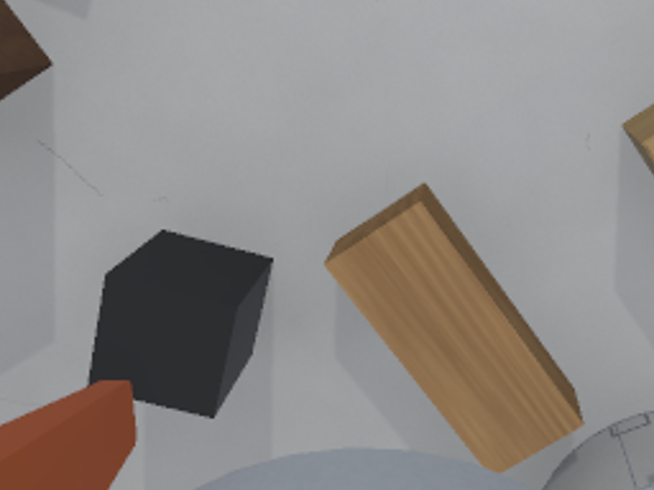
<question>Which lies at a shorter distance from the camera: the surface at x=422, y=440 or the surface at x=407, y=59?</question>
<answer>the surface at x=407, y=59</answer>
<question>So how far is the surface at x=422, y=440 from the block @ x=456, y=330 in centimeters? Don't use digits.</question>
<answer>five centimetres</answer>
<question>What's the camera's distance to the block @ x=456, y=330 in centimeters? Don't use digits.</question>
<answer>seventeen centimetres</answer>
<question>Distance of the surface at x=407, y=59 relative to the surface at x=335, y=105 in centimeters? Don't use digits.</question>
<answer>two centimetres</answer>
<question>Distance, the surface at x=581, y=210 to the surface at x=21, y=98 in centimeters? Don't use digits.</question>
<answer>fourteen centimetres</answer>
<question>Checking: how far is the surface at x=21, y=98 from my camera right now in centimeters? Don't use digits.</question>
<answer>nineteen centimetres</answer>
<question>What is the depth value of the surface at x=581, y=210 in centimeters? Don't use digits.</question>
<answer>seventeen centimetres</answer>
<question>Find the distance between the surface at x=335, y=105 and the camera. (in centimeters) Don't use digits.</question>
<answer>seventeen centimetres</answer>
